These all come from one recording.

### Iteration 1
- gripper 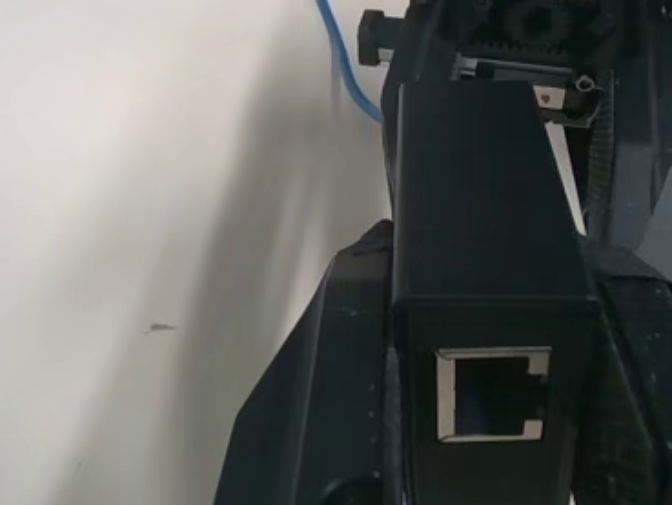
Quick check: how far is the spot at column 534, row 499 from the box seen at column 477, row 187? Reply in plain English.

Estimated: 0.04 m.

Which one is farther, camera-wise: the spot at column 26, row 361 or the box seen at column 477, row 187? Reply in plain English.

The spot at column 26, row 361, I'd say.

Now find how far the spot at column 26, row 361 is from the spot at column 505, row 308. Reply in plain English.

Around 0.16 m, point to point.

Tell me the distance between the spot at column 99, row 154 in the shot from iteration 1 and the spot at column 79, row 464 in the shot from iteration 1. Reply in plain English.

I'd say 0.12 m.

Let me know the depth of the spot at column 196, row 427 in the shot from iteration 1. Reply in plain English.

Close to 0.20 m.


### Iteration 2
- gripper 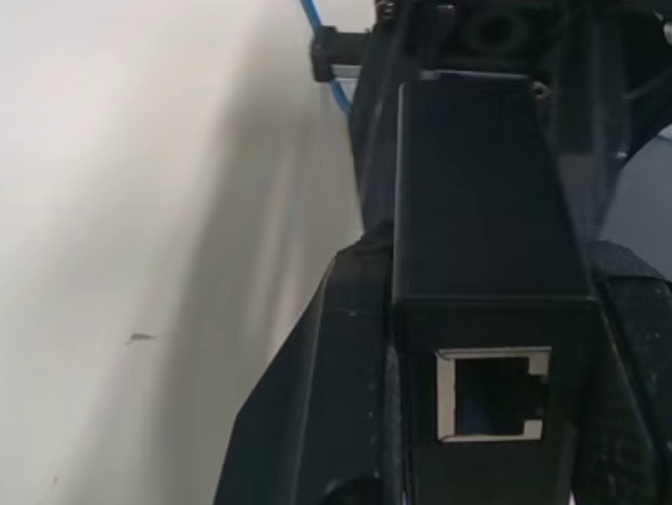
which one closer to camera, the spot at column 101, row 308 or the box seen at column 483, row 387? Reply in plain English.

The box seen at column 483, row 387 is nearer.

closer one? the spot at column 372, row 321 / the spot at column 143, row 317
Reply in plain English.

That would be the spot at column 372, row 321.

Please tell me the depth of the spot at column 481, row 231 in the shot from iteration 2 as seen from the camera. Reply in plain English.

It's 0.08 m away.

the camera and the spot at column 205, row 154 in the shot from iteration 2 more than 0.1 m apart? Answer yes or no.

yes

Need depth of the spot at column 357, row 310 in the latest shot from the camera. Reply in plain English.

It's roughly 0.07 m from the lens.

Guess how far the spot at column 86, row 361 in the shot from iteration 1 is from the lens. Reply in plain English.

0.20 m from the camera.

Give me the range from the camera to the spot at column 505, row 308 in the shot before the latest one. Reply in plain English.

Somewhere near 0.07 m.

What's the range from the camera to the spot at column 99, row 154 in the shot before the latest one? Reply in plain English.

Its depth is about 0.26 m.

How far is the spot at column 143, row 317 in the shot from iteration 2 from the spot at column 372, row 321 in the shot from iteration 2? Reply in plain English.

Around 0.16 m, point to point.

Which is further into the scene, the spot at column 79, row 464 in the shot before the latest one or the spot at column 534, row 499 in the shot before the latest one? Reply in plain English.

Looks like the spot at column 79, row 464 in the shot before the latest one.

